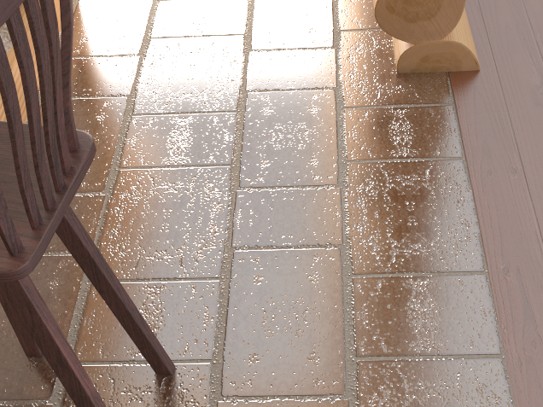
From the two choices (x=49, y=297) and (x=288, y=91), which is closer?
(x=49, y=297)

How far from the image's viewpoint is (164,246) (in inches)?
97.5

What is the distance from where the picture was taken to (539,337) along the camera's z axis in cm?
212

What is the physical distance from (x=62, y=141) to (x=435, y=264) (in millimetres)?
1313

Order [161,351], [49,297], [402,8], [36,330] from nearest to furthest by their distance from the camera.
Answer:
[36,330] → [161,351] → [49,297] → [402,8]

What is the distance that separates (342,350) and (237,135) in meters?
1.02

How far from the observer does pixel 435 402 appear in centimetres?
201

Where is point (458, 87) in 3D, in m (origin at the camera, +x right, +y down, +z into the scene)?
(0.73, -0.45, 2.94)

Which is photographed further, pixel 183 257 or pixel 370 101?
pixel 370 101

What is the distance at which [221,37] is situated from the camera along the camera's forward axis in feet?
10.8

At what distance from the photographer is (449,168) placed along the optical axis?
8.62 feet

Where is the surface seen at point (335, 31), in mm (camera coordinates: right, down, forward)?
(276, -733, 3261)

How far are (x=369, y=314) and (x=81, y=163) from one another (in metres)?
1.06

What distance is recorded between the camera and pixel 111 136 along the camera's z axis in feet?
9.47

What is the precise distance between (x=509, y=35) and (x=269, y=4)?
3.46 feet

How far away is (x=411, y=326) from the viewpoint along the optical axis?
85.9 inches

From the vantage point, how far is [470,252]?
2357 mm

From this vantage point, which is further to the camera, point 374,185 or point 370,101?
point 370,101

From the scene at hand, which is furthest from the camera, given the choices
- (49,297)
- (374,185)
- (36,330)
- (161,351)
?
(374,185)

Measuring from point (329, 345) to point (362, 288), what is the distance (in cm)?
23

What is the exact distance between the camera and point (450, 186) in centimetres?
257

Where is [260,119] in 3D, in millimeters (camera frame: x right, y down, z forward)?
(-40, -315, 2887)

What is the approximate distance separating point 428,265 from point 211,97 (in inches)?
45.6
